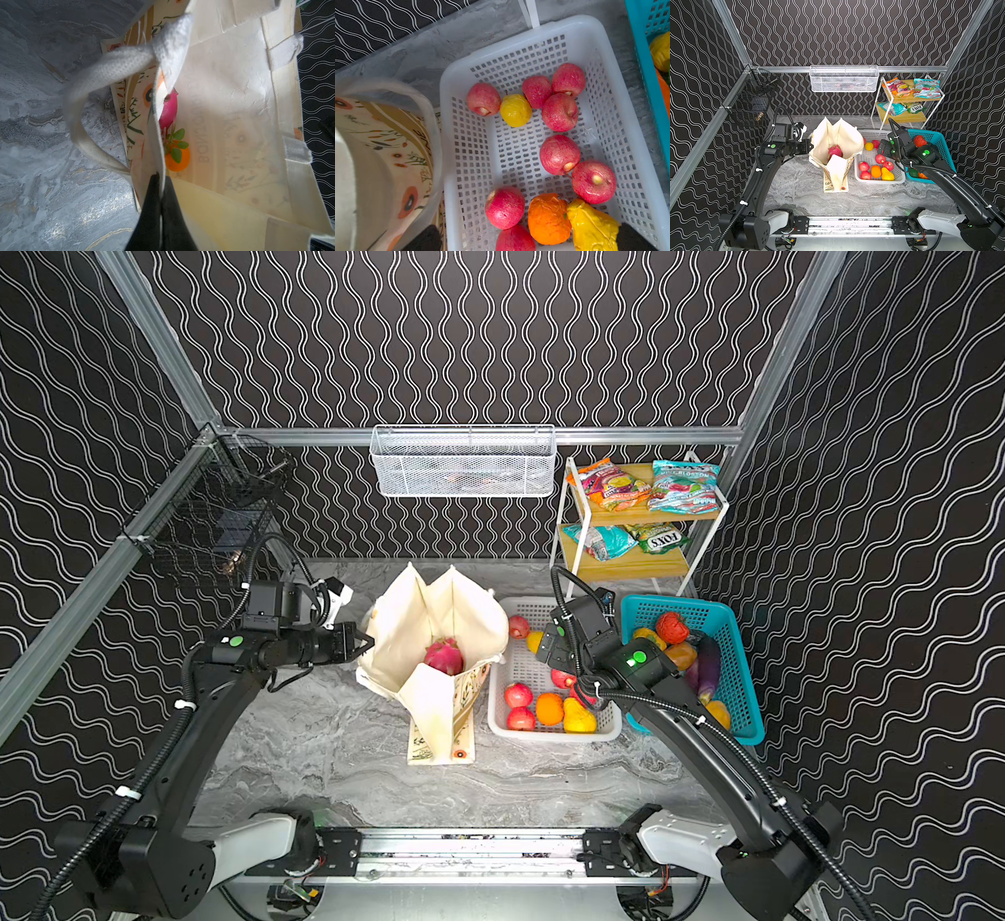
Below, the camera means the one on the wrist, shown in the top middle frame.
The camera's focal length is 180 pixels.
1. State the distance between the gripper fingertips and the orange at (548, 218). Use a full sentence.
The orange at (548, 218) lies roughly 169 millimeters from the fingertips.
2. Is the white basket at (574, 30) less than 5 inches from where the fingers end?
No
